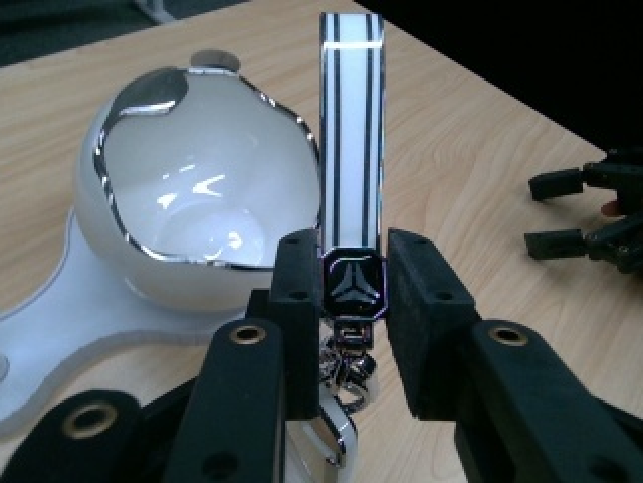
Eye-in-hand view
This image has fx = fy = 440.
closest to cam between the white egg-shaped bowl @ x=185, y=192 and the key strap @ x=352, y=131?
the key strap
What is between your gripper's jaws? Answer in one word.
Keychain
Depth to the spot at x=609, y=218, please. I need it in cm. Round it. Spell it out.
forty centimetres
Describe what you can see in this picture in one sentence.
A black gripper holds a keychain with a white, dark-striped strap and a metal clasp above a wooden table, with a shiny white silver-rimmed bowl on the left and another black gripper on the right.
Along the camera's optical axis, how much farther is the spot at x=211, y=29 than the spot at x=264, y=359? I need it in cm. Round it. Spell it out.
forty-one centimetres
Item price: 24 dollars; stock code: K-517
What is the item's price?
The item's price is 24 dollars.
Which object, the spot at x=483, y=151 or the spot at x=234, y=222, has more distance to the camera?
the spot at x=483, y=151
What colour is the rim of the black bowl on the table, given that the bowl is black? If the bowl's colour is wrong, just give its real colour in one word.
White
